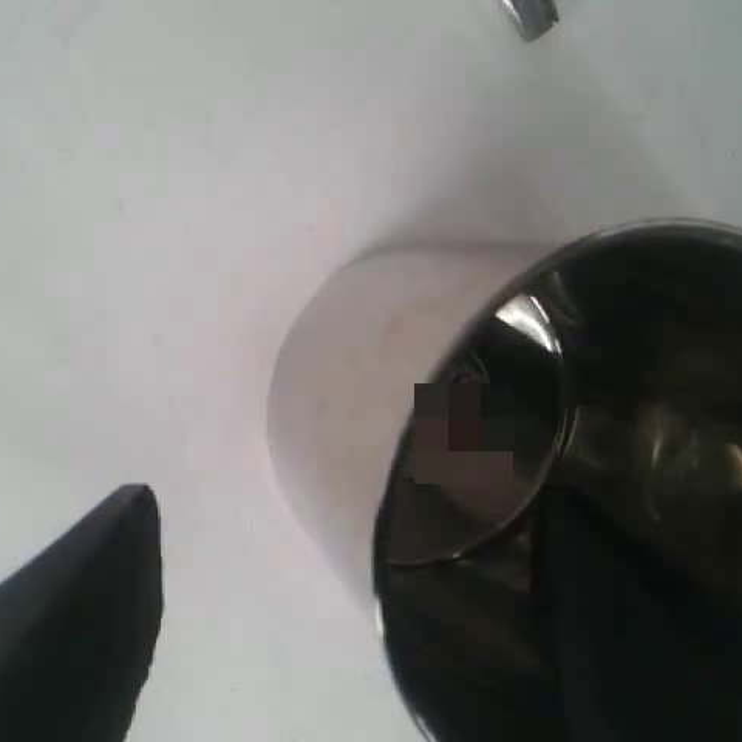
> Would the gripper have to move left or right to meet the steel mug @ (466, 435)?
right
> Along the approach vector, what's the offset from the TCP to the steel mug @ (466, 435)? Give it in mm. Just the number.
60
